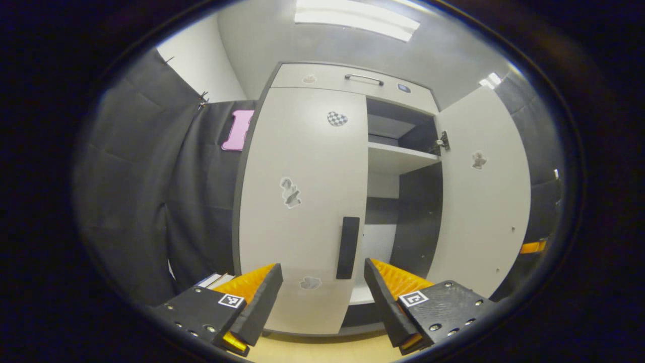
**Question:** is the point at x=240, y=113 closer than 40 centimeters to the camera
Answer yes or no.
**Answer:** no

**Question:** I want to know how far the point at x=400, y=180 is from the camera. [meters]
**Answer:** about 0.626 meters

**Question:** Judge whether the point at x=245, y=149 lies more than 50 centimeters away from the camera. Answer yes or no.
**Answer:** no

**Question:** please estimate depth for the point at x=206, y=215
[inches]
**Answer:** about 29.0 inches

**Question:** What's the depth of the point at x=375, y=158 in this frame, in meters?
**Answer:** about 0.454 meters

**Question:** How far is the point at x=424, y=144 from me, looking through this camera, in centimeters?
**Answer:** about 45.7 centimeters

